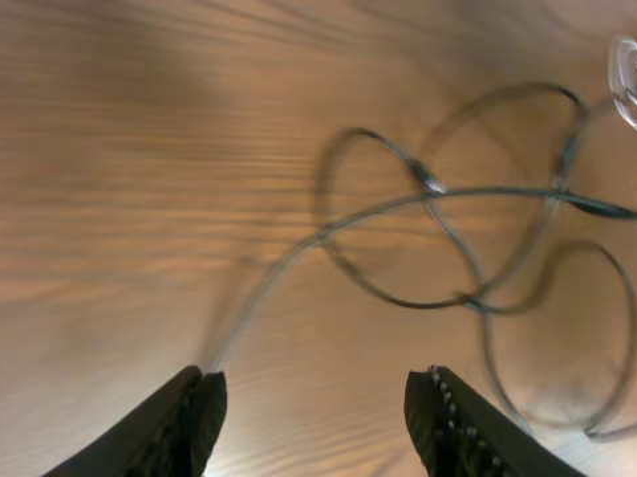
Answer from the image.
Compare point (x=82, y=403) with point (x=174, y=113): which one is closer to the camera? point (x=82, y=403)
Give the 3D distance separating point (x=82, y=403) and point (x=300, y=297). (in centimetres) A rough figure will do. 17 centimetres
Work out how far point (x=288, y=171) is from the camera's viewpoint. (in centimetres) A rough figure will do. 37 centimetres
